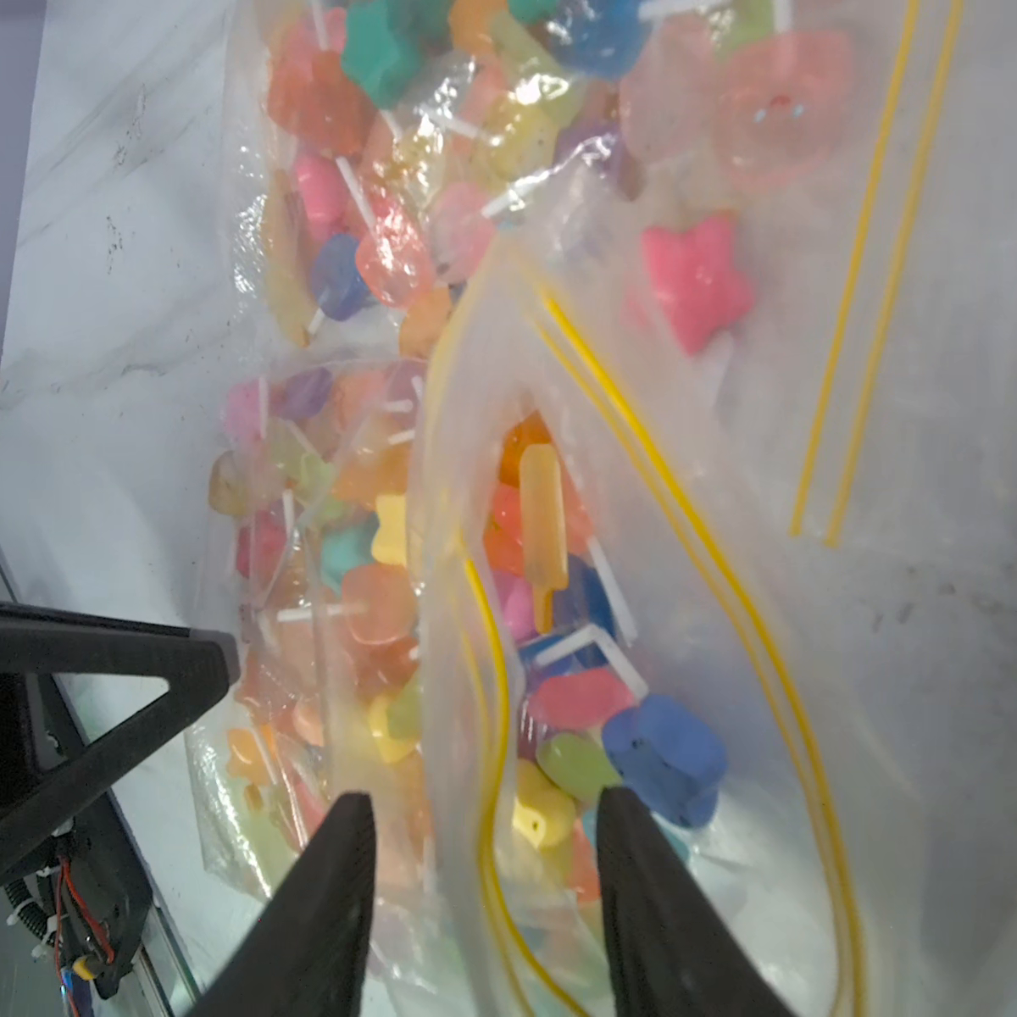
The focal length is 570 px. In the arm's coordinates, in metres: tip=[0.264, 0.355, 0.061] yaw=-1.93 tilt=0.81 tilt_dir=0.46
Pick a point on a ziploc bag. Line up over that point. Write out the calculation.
Ziploc bag: pixel (796, 828)
Spot straight below the gripper: (561, 767)
Error right in the picture: about 0.039 m
Error up in the picture: about -0.005 m
Picture right, in the arm's axes = (cos(yaw), sin(yaw)) = (cos(-1.93), sin(-1.93)) = (-0.352, -0.936)
Picture up, in the arm's axes = (-sin(yaw), cos(yaw)) = (0.936, -0.352)
Move = error right * picture right + error up * picture up = 0.039 * (-0.352, -0.936) + (-0.005) * (0.936, -0.352) = (-0.018, -0.035) m
New position = tip + move = (0.264, 0.355) + (-0.018, -0.035) = (0.246, 0.320) m
Length of the move = sqrt((-0.018)^2 + (-0.035)^2) = 0.039 m
Lined up to begin with (within 0.02 m)? 0.039 >= 0.02, so no
